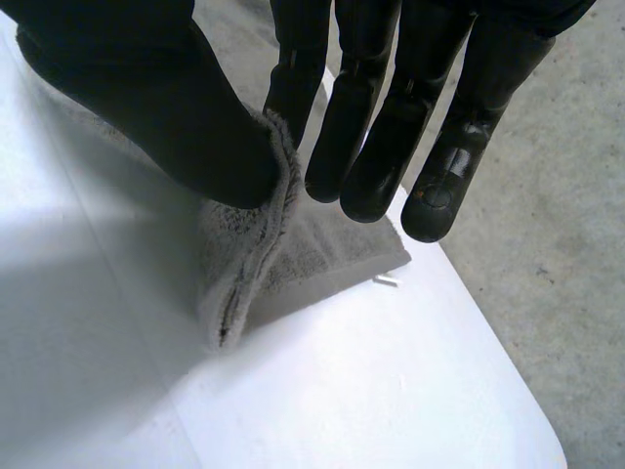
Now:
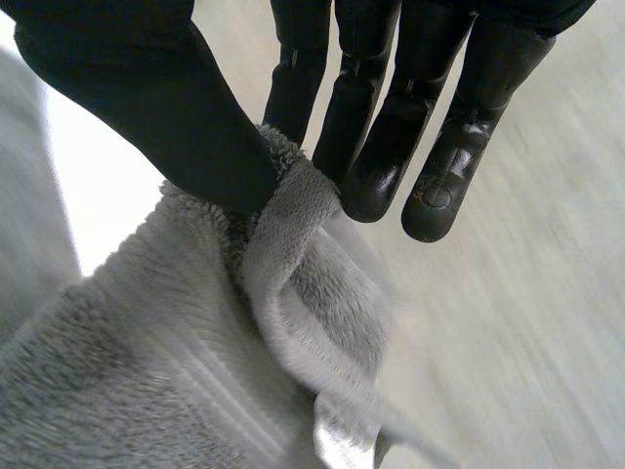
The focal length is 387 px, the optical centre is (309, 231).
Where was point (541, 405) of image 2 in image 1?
out of view
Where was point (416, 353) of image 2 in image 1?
[528, 196]
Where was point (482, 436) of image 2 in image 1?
[604, 264]
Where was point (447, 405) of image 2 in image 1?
[565, 240]
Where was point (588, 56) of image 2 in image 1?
out of view
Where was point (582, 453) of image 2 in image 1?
out of view
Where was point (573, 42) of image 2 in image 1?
out of view
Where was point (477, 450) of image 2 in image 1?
[598, 279]
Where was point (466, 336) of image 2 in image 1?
[583, 171]
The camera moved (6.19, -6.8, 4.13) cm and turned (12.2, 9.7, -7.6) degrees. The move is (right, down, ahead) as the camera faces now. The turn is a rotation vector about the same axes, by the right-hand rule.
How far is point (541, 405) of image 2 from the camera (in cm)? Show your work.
Same point in image 1: out of view, so can't triangulate
Estimated depth ≈ 49.6 cm
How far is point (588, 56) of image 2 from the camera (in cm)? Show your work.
Same point in image 1: out of view, so can't triangulate
Estimated depth ≈ 53.2 cm
